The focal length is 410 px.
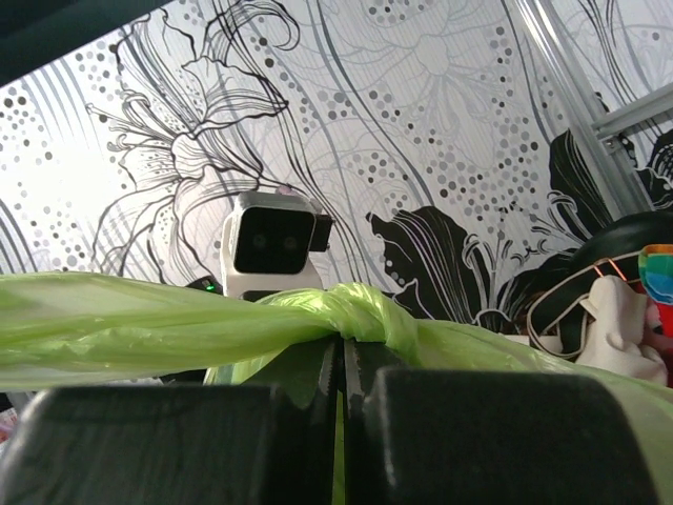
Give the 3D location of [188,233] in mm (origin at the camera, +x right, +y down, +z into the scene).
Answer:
(-254, -43, 693)

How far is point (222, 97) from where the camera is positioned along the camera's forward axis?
0.69 m

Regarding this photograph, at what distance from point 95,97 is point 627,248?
2.814 ft

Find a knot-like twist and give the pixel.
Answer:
(363, 310)

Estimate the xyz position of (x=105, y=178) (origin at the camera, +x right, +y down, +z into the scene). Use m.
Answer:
(-0.393, -0.135, 0.685)

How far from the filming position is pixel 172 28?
2.246 ft

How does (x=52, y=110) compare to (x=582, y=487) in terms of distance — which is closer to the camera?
(x=582, y=487)

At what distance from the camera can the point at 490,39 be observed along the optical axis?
0.71 meters

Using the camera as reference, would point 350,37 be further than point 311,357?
Yes

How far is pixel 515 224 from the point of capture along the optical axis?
2.370ft

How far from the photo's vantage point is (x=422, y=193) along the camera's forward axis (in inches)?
27.99

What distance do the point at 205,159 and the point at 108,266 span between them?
24.5 cm

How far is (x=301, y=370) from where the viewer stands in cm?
8.4

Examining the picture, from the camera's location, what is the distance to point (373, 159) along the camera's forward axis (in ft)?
2.31

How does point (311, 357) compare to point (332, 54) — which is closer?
point (311, 357)

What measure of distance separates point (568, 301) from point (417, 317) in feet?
0.79

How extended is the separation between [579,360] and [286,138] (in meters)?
0.56

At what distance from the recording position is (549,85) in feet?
2.35
